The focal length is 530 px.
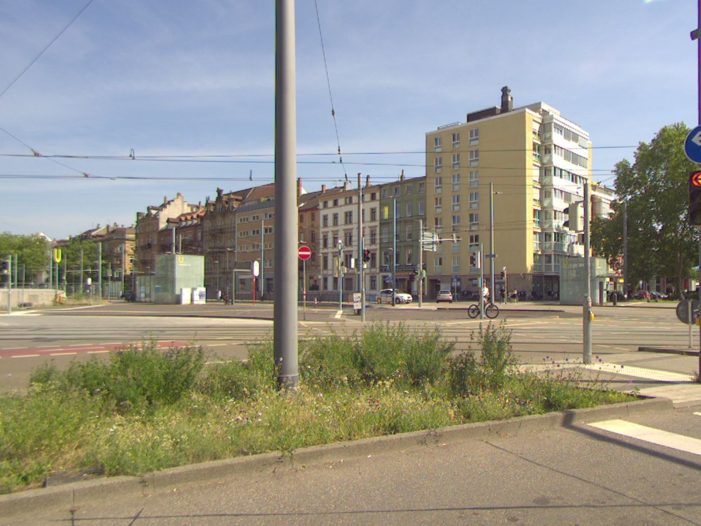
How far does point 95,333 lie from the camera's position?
16.5 metres

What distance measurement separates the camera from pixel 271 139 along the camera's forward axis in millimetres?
6362

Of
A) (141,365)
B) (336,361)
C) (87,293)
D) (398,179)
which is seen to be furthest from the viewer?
(398,179)

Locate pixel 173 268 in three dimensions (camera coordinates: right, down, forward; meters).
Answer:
(-15.26, 0.45, 47.37)

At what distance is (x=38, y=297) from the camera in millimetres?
42104

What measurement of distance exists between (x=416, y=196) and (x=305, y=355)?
232 feet

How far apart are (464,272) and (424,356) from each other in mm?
64666

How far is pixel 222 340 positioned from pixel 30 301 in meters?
33.6

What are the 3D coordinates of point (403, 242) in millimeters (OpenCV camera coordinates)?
(7818, -2946, 78066)

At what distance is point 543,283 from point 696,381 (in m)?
63.7

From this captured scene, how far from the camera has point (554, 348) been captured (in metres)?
12.1

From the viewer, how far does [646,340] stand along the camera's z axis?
12945 millimetres

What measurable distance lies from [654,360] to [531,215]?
194 feet

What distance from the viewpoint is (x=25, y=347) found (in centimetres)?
1268

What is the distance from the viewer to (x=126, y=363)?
6.54m

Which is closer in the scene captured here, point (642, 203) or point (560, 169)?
point (642, 203)

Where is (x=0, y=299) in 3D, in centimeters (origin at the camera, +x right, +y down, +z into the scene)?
(-2359, 239, 3776)

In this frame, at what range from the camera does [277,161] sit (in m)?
6.37

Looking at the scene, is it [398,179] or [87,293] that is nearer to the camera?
[87,293]

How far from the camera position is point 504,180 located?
2605 inches

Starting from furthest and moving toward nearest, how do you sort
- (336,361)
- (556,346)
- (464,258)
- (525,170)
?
(464,258) → (525,170) → (556,346) → (336,361)

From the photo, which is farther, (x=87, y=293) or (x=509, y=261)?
(x=509, y=261)

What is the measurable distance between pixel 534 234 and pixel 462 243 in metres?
9.36
